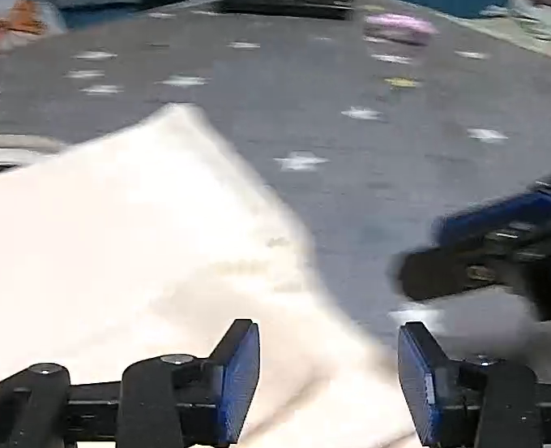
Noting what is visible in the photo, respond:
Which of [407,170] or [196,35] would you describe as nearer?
[407,170]

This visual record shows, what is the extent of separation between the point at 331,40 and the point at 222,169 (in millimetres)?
284

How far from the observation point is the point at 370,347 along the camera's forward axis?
257mm

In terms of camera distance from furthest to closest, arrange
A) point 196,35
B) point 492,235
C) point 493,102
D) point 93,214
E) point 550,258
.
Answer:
point 196,35, point 493,102, point 93,214, point 492,235, point 550,258

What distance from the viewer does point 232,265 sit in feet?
0.987

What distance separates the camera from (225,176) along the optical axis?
36.3cm

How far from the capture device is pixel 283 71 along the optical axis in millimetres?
526

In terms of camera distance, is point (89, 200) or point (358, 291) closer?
point (358, 291)

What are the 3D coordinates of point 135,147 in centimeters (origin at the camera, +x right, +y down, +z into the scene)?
(-9.5, -5.1, 39.7)

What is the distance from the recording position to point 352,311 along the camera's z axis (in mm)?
284

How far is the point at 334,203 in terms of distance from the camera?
35.7 centimetres

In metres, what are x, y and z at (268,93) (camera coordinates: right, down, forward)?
(-0.006, -0.106, 0.486)

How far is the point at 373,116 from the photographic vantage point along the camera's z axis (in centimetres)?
45.2

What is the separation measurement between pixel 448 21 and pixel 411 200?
392 millimetres

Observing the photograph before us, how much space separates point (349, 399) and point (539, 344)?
99 millimetres

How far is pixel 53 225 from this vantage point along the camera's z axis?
1.105ft

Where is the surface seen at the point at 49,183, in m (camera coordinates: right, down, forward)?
(-0.148, -0.025, 0.373)

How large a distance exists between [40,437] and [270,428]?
6.36 inches

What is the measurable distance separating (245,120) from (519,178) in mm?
203

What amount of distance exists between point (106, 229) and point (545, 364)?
0.792 ft

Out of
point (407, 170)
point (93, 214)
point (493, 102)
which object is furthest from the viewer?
point (493, 102)

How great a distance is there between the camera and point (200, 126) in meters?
0.409

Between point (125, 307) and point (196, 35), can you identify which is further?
point (196, 35)
